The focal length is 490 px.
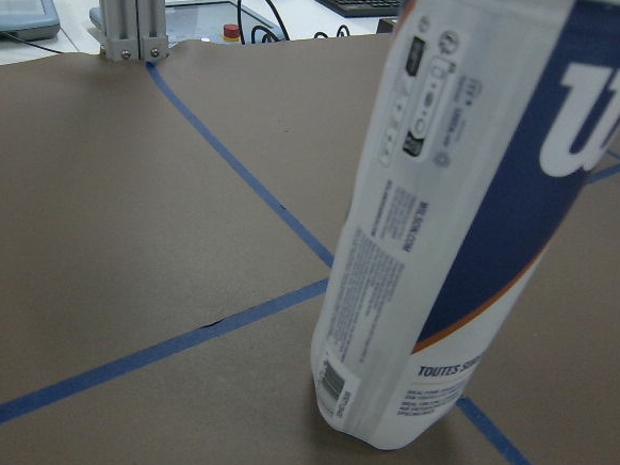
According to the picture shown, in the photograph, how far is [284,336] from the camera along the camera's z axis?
0.938ft

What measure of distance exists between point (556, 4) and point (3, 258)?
12.37 inches

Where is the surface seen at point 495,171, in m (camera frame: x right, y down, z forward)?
(0.050, -0.017, 0.135)

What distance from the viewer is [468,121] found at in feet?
0.428

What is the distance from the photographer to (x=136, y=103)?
47.5 centimetres

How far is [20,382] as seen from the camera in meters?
0.240

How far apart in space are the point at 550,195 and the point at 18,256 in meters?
0.297

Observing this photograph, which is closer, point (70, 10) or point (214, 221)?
point (214, 221)

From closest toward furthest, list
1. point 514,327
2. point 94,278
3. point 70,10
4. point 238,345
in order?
point 238,345, point 94,278, point 514,327, point 70,10

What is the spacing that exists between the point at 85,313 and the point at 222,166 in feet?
0.581

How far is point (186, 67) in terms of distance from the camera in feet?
1.830

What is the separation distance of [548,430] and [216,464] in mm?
175

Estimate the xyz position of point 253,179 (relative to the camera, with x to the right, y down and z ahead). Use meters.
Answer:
(-0.047, -0.043, 0.406)

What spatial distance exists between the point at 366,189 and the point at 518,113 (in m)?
0.057

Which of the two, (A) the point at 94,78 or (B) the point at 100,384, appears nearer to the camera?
(B) the point at 100,384

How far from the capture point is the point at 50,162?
0.382m

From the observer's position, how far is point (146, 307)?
0.942 ft

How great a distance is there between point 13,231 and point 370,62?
1.608 ft

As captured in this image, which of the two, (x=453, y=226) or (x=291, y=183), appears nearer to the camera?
(x=453, y=226)

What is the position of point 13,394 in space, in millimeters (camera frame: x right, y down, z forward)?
(-143, 78, 234)

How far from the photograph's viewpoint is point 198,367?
0.261m

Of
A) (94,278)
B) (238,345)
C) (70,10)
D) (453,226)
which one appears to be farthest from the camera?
(70,10)

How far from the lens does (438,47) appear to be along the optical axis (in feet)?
0.419
